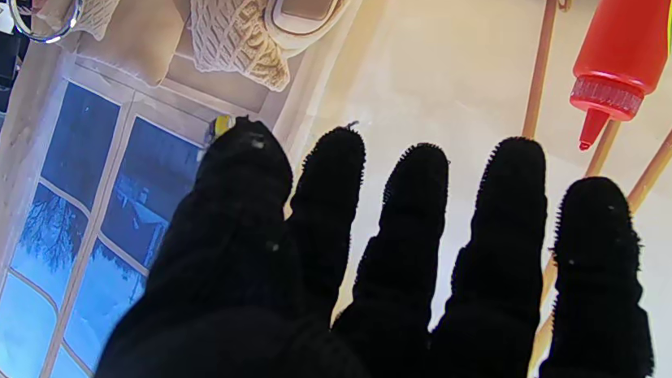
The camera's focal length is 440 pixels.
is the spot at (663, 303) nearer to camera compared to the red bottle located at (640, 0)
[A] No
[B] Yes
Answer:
A
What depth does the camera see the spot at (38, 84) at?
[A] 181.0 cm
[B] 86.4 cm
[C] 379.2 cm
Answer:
B
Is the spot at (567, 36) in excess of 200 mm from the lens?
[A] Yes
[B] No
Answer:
A
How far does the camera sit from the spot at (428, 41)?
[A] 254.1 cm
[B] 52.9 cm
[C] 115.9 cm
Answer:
B
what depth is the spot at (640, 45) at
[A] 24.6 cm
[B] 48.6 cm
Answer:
A
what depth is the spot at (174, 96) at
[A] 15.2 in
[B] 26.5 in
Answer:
B
